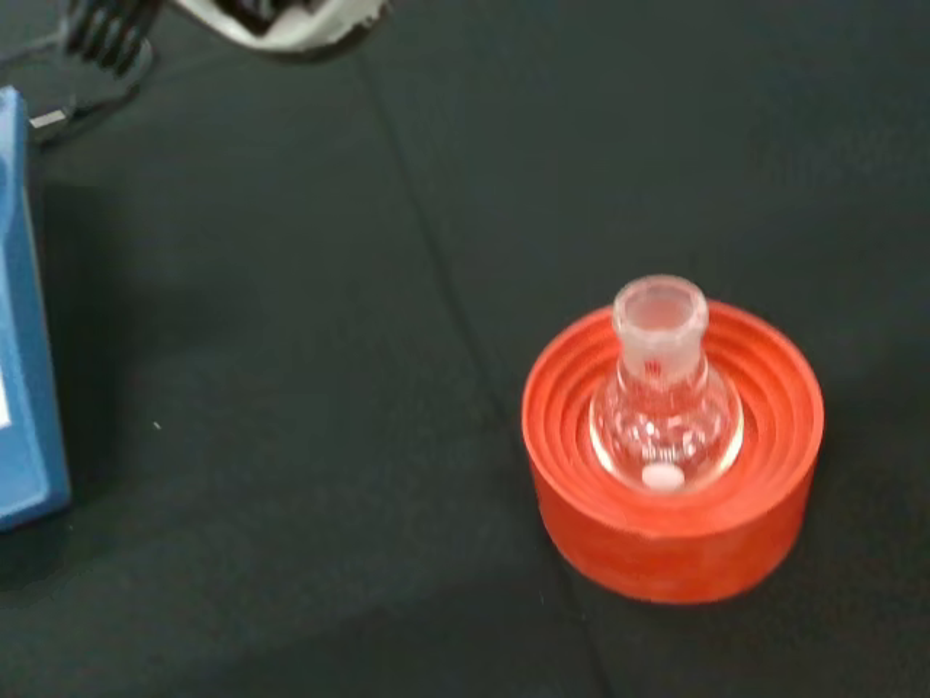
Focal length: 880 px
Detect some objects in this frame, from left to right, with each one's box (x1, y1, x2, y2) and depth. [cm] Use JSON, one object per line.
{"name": "blue device", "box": [0, 89, 71, 531], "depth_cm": 34.1}
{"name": "orange flask holder", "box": [522, 301, 824, 603], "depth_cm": 26.2}
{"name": "clear glass flask", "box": [590, 276, 744, 494], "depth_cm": 27.5}

